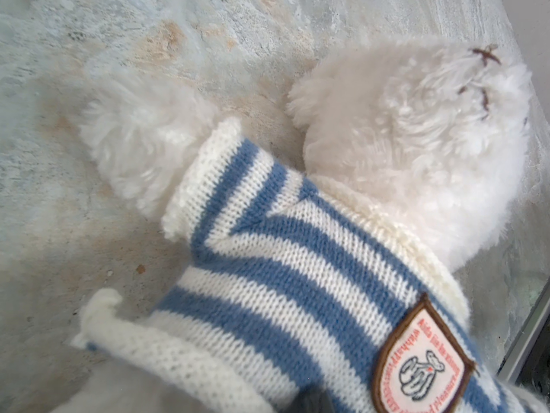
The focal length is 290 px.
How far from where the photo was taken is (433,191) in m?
0.108

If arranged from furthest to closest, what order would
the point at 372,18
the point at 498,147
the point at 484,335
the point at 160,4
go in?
the point at 372,18 > the point at 484,335 > the point at 160,4 > the point at 498,147

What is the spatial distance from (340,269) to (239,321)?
0.114 ft

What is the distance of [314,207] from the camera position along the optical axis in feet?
0.339

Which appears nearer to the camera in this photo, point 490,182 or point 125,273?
point 490,182

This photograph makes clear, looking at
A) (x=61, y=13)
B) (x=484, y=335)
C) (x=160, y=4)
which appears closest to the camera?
(x=61, y=13)

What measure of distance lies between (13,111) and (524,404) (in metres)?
0.240

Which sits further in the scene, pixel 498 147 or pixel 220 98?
pixel 220 98

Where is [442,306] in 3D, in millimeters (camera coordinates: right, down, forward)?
(60, 34, 94)

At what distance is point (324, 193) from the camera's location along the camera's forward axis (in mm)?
111

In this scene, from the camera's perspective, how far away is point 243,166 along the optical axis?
10.5cm

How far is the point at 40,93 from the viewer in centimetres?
14.7

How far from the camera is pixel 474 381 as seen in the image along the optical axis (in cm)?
8.9

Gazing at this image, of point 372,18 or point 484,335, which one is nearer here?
point 484,335

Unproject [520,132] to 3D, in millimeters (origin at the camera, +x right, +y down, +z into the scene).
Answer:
(100, -28, 109)

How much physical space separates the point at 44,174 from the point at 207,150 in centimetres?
8.4

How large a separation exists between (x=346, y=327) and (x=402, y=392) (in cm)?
2.6

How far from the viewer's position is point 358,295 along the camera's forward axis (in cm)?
9.0

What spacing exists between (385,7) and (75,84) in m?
0.275

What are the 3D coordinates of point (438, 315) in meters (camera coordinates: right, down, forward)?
(0.056, 0.035, 0.090)

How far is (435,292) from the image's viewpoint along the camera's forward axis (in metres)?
0.095

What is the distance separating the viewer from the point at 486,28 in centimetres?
40.0

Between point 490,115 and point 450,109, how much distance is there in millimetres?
16
